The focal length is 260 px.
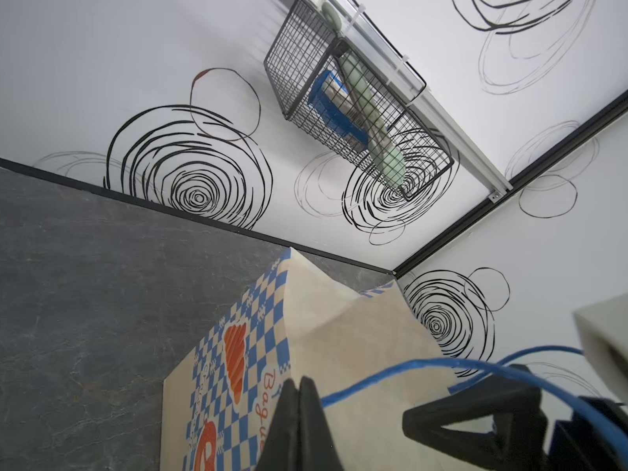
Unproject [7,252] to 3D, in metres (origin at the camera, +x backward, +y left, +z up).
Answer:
(-0.302, 0.379, -0.019)

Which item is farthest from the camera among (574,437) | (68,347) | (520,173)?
(520,173)

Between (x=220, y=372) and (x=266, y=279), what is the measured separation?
85 millimetres

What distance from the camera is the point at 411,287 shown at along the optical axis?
3.244 ft

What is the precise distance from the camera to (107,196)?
0.438 m

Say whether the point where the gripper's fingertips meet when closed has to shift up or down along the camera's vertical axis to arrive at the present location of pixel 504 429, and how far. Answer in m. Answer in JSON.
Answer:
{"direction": "down", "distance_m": 0.057}

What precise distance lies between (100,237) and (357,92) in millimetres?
414

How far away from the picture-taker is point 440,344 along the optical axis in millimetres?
870

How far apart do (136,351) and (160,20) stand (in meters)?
0.414

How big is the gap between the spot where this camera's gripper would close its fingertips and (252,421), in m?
0.091

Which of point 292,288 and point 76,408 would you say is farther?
point 76,408

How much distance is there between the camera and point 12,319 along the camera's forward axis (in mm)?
271

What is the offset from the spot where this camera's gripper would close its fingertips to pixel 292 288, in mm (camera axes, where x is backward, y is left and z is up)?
(-93, 10, 17)

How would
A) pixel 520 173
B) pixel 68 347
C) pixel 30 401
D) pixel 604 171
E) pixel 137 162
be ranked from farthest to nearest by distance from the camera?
1. pixel 520 173
2. pixel 604 171
3. pixel 137 162
4. pixel 68 347
5. pixel 30 401

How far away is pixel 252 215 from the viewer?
628 millimetres

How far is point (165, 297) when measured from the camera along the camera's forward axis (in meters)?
0.393

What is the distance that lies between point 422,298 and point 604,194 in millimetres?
519

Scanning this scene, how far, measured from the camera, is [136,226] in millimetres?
433

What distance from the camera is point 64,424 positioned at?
251 mm

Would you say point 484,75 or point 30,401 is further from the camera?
point 484,75

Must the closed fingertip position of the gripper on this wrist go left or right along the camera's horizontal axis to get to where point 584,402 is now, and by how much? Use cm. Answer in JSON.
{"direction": "right", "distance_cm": 14.6}

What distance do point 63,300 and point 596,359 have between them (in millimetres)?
476

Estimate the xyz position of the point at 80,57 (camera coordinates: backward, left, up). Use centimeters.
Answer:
(-34.7, 32.2, 22.8)

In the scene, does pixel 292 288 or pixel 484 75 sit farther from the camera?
pixel 484 75

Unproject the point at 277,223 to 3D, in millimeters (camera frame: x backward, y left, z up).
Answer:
(-671, 95, 29)

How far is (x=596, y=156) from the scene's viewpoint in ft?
2.330

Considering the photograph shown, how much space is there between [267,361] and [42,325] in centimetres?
31.0
